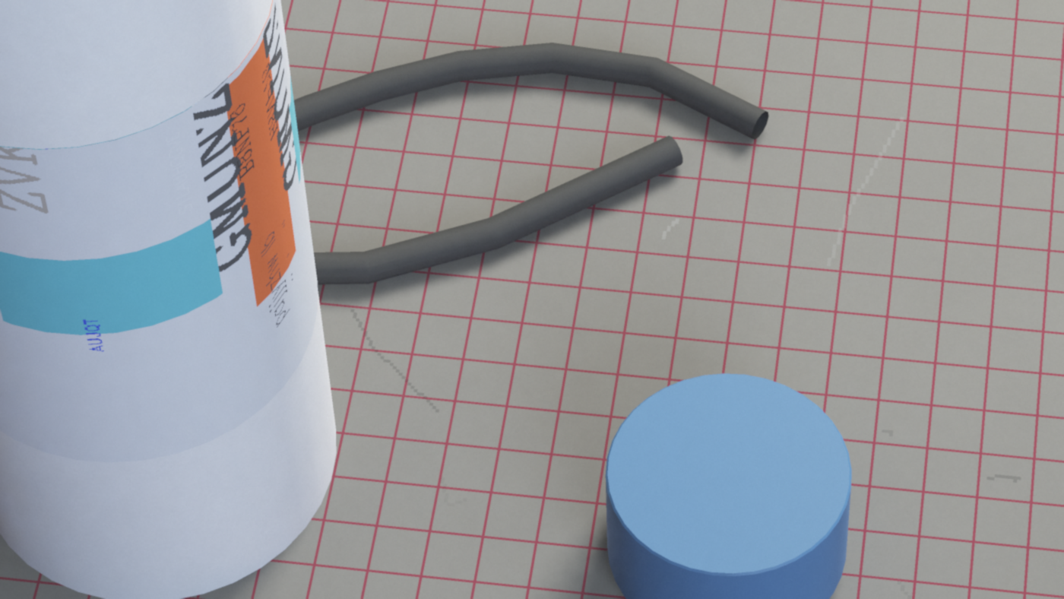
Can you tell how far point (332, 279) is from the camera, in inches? Approximately 23.9 inches.
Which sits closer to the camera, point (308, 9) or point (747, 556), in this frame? Point (747, 556).
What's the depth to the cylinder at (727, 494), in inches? Approximately 21.8 inches.
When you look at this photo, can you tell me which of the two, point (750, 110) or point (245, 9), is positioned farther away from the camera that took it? Point (750, 110).
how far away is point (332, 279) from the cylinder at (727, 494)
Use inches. Approximately 3.6 inches.
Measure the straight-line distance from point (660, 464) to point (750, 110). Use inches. Approximately 3.6 inches.
